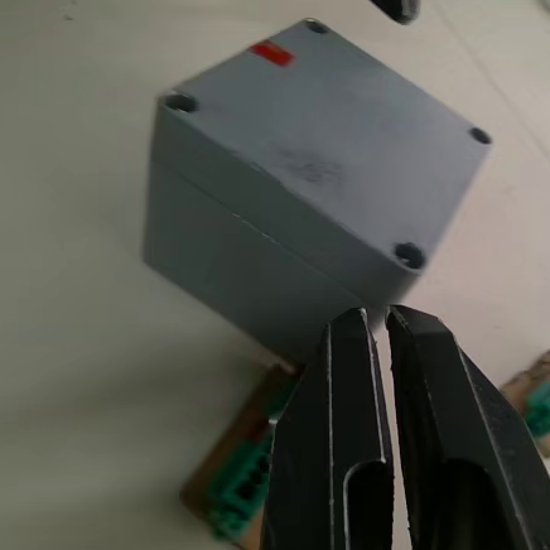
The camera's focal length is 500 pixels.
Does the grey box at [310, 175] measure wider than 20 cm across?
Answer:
no
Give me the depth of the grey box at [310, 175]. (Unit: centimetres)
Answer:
10.8 cm
